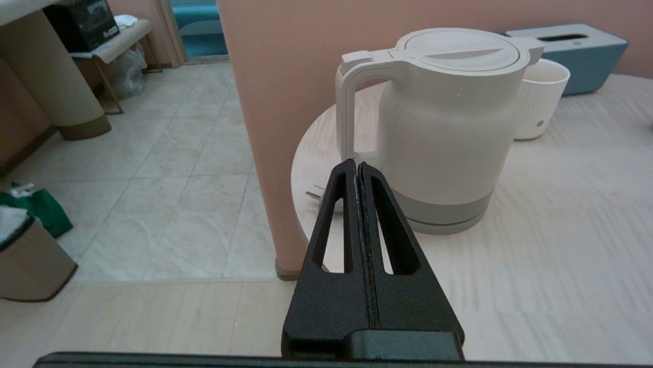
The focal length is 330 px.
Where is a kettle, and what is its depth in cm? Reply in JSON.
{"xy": [452, 69], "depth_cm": 28.6}
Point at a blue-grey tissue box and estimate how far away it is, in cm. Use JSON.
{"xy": [583, 47], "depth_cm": 55.6}
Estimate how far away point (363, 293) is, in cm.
7.9
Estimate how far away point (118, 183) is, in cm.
166.7
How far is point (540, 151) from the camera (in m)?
0.51
